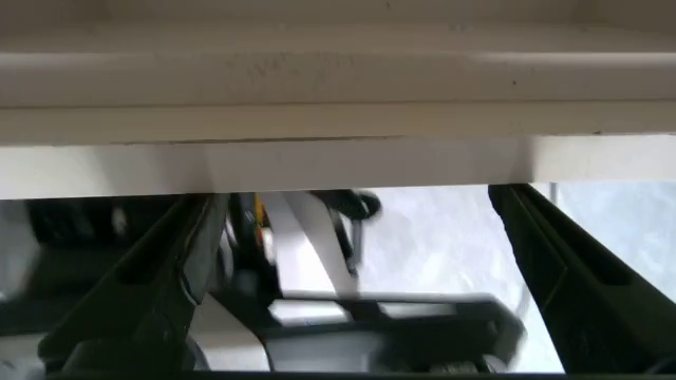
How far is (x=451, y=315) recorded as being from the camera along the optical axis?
0.30 meters

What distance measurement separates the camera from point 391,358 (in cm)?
29.9

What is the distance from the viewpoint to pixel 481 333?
0.30 metres

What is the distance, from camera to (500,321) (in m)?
0.30

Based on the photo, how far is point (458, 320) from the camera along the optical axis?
297mm

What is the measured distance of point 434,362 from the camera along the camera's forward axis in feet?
0.98

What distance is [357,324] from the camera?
30.0 centimetres

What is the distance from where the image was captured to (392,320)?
0.989 feet

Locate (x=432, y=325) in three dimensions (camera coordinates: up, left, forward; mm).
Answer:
(-117, -83, 296)

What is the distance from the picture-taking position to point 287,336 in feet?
0.96
